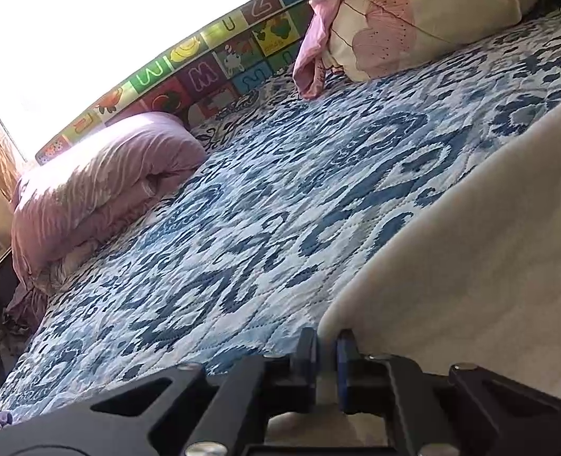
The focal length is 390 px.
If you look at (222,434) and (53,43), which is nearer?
(222,434)

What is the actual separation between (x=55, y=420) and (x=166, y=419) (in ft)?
0.077

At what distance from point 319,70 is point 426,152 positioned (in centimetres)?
74.1

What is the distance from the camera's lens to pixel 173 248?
64.8 centimetres

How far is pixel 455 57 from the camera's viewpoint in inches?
26.98

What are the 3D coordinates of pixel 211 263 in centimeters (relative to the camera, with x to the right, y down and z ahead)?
(-8.5, 4.3, 47.9)

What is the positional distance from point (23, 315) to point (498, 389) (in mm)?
1565

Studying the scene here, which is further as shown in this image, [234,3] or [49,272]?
[234,3]

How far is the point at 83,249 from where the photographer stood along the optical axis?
1.028m

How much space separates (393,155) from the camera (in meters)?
0.432

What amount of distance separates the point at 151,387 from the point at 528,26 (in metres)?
0.882

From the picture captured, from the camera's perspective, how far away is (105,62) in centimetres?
145.3

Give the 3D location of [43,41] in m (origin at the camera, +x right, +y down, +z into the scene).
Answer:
(-1.053, -0.814, 1.346)

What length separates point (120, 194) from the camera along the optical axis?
39.95 inches

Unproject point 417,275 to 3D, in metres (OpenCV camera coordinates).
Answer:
(0.054, 0.019, 0.149)

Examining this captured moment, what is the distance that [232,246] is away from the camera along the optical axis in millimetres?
484

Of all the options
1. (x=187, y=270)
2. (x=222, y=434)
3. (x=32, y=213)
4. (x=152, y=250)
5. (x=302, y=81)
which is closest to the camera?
(x=222, y=434)

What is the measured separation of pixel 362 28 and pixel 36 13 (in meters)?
1.448

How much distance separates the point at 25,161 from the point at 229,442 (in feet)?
6.096

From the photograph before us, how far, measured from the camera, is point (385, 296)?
0.150 meters

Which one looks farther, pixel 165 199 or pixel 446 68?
pixel 165 199

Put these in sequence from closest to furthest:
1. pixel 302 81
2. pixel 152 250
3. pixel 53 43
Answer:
pixel 152 250 → pixel 302 81 → pixel 53 43

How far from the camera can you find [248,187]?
2.146 feet
